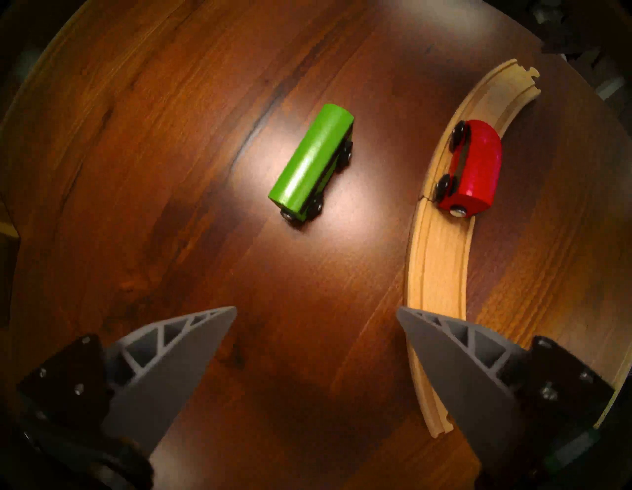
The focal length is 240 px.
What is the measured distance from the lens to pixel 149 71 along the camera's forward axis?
0.658ft

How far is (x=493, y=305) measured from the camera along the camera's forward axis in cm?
16.0

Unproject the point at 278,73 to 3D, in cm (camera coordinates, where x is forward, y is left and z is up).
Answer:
(18.7, 3.1, 14.6)

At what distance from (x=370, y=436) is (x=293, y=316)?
0.107 m

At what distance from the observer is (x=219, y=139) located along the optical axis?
187 millimetres

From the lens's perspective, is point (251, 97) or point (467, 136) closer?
point (467, 136)

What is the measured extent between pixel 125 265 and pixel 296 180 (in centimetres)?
16.8

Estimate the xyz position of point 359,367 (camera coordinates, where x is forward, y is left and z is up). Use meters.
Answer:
(0.165, -0.031, -0.086)

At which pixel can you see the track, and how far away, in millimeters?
[437, 260], 155 millimeters

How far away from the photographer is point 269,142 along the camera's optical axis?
0.183 meters

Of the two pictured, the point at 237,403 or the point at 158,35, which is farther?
the point at 158,35

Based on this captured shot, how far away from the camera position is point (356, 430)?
0.162m

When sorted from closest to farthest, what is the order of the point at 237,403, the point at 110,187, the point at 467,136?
the point at 467,136 → the point at 237,403 → the point at 110,187

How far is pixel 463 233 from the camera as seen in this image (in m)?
0.156

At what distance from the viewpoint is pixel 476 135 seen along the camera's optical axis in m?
0.129

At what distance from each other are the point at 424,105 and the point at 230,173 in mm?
162

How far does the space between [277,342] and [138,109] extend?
0.249m

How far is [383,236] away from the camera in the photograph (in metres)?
0.170
